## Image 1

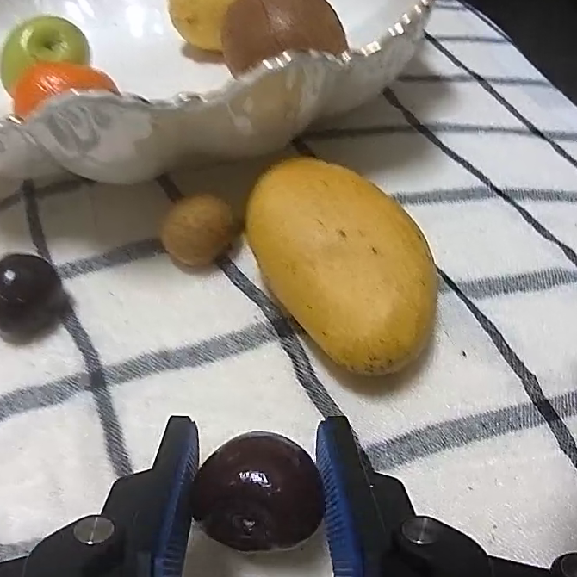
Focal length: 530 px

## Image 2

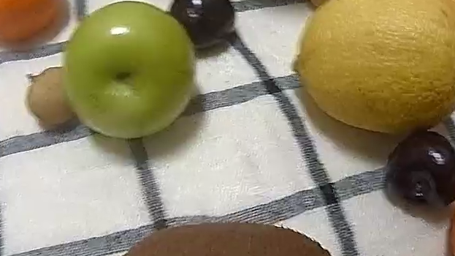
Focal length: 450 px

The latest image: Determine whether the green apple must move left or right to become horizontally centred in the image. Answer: right
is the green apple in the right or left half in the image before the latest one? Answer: left
